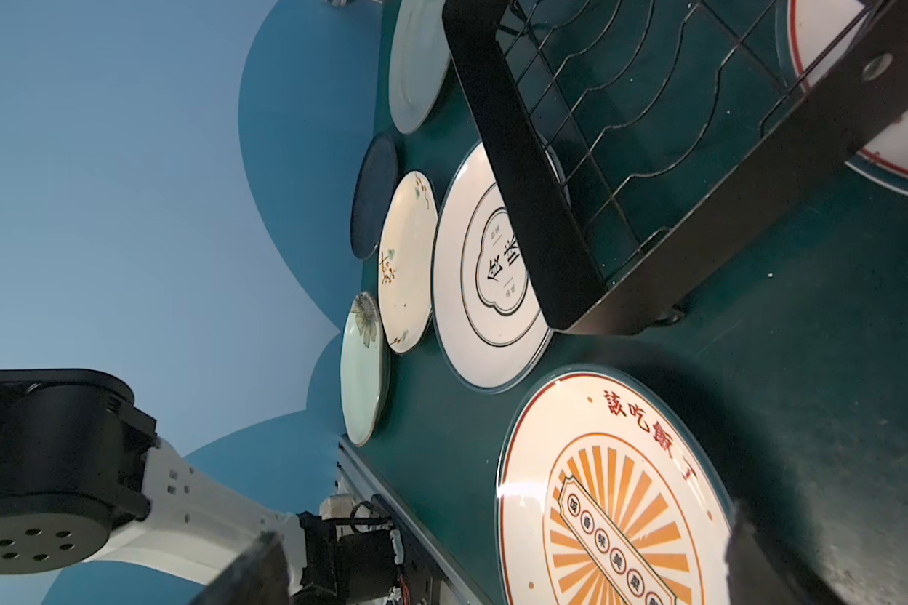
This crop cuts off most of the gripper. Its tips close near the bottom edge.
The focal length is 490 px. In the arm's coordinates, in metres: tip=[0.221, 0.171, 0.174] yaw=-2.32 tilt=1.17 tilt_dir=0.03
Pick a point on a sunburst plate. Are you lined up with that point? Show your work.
Sunburst plate: at (623, 464)
Where the gripper would land, going straight down: (882, 480)
Error right in the picture ≈ -0.125 m
Error up in the picture ≈ -0.005 m, after correcting for the viewing angle (in raw pixels, the point is above the landing spot)
Picture right, in the arm's axes = (cos(yaw), sin(yaw)) = (cos(-2.32), sin(-2.32)) = (-0.681, -0.732)
Picture up, in the arm's axes = (-sin(yaw), cos(yaw)) = (0.732, -0.681)
Move = error right × picture right + error up × picture up = -0.125 × (-0.681, -0.732) + (-0.005) × (0.732, -0.681) = (0.081, 0.095) m
Goal = tip + move = (0.221, 0.171) + (0.081, 0.095) = (0.302, 0.266) m
Length of the move = √(0.081² + 0.095²) = 0.125 m
Lined up (within 0.02 m)? 0.125 ≥ 0.02, so no
